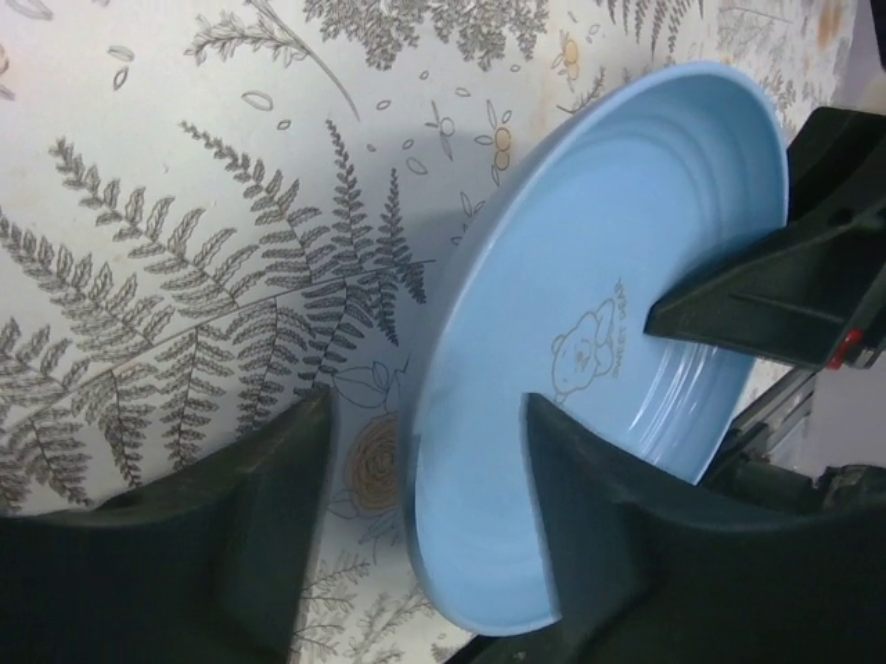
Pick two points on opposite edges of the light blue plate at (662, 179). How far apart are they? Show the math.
Actual size ≈ 17.9 cm
Opposite edges: (459, 624), (717, 65)
Apparent size = √((717 − 459)² + (624 − 65)²) = 616 px
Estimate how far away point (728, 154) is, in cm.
18.9
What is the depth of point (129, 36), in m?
0.12
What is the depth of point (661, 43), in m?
0.29
